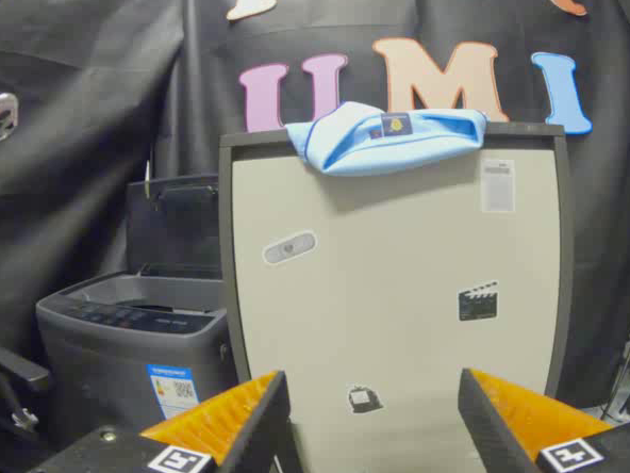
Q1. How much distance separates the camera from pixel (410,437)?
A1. ~13 inches

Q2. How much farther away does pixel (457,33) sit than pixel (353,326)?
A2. ~16 inches

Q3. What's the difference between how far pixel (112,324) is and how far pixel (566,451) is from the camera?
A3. ~14 inches

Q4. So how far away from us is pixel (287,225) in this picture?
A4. ~14 inches

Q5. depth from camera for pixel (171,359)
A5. ~14 inches

